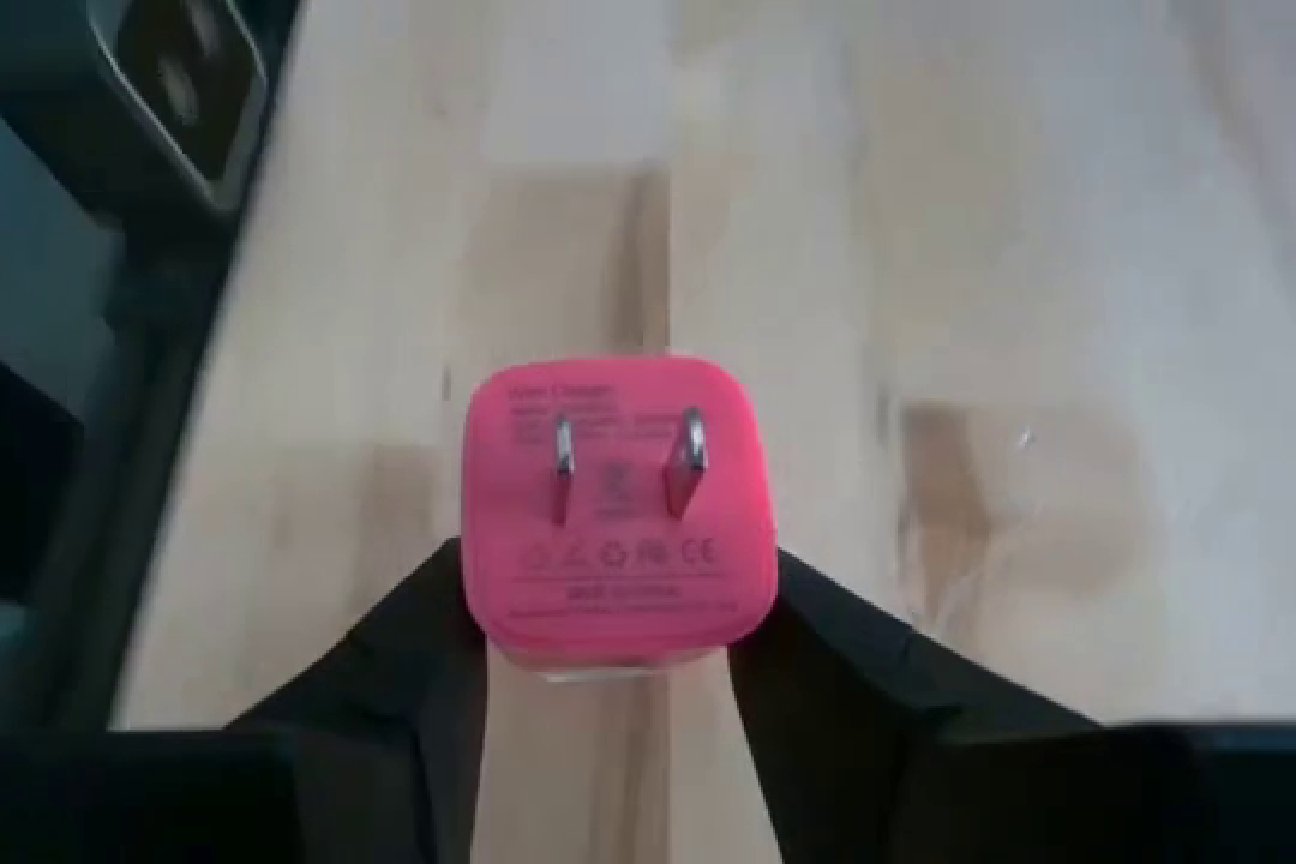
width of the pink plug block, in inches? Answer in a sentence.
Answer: To fit around the pink plug block, the fingers should spread 1.3 in.
